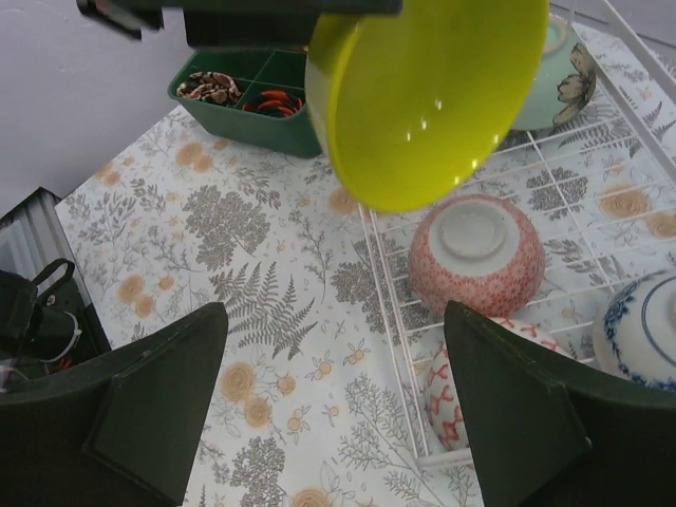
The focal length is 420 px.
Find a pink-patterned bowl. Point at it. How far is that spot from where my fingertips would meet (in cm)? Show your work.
Where the fingertips would meet: pixel (334, 311), depth: about 14.9 cm
Pink-patterned bowl: pixel (477, 254), depth: about 31.4 cm
Forward = object depth - fingertip depth = 31.4 - 14.9 = 16.5 cm
Right of the fingertips: about 10.7 cm
Down from the fingertips: about -2.2 cm
Total distance = sqrt(forward^2 + right^2 + down^2) = sqrt(16.5^2 + 10.7^2 + (-2.2)^2) = 19.8 cm
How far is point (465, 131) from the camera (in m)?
0.206
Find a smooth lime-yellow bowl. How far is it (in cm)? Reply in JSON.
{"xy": [416, 92], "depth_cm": 21.0}
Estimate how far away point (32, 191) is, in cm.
68.8
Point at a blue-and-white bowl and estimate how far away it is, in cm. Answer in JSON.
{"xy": [635, 327], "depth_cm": 27.1}
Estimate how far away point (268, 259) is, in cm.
49.5
